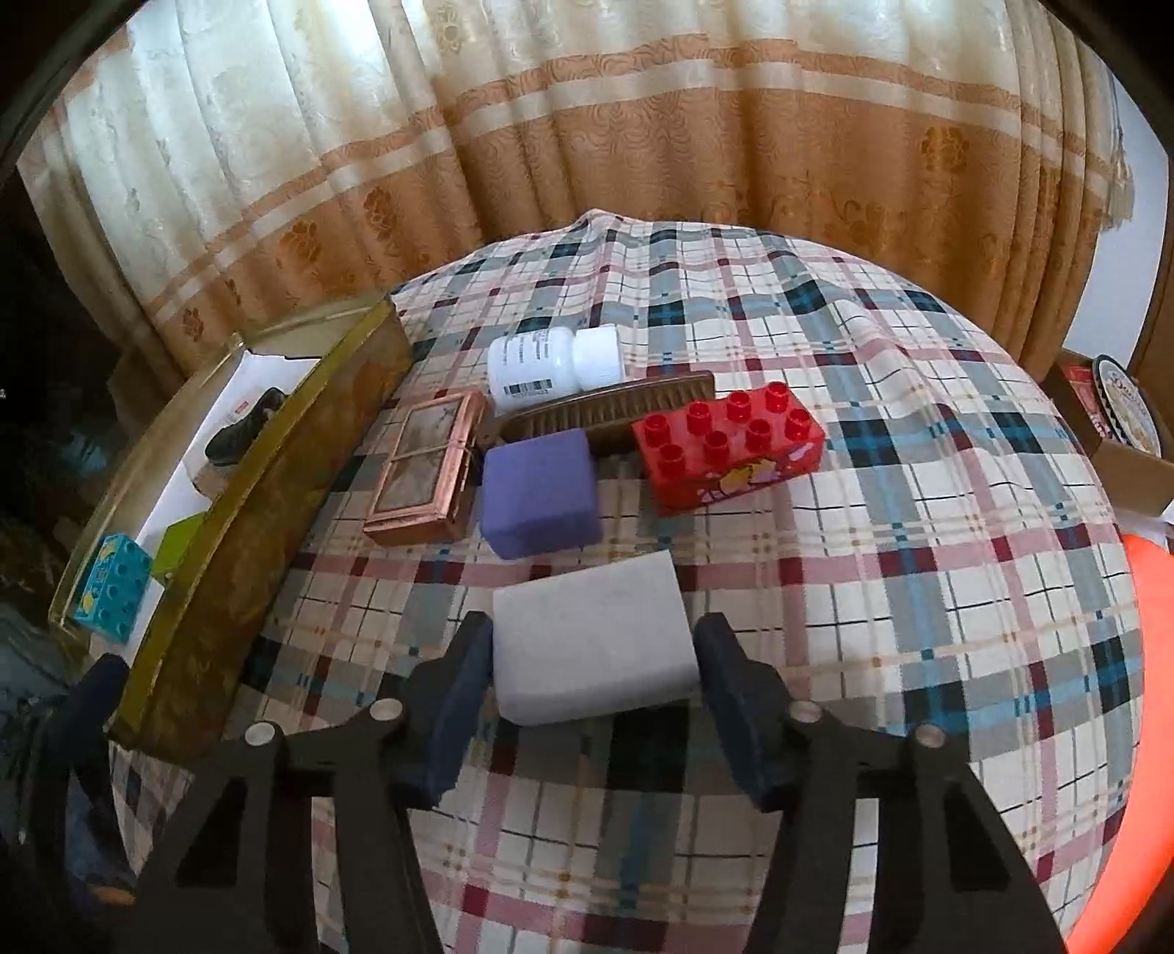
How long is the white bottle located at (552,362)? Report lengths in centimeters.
Approximately 5.6cm
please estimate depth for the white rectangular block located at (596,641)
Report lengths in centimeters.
Approximately 10.8cm
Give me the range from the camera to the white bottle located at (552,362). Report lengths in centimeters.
Approximately 17.5cm
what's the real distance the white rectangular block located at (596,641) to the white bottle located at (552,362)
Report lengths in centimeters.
Approximately 11.5cm
